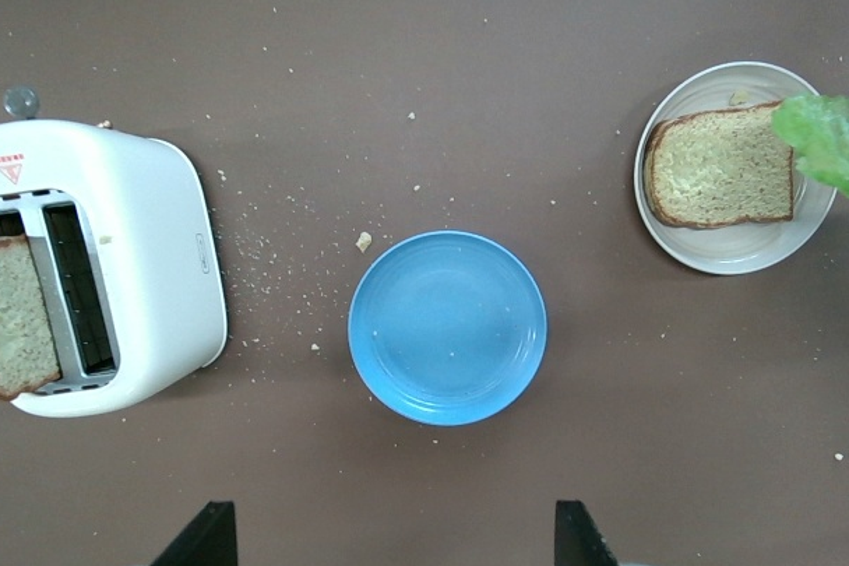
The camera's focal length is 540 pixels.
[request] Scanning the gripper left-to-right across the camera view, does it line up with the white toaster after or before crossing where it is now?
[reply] before
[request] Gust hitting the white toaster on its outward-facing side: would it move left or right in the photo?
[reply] right
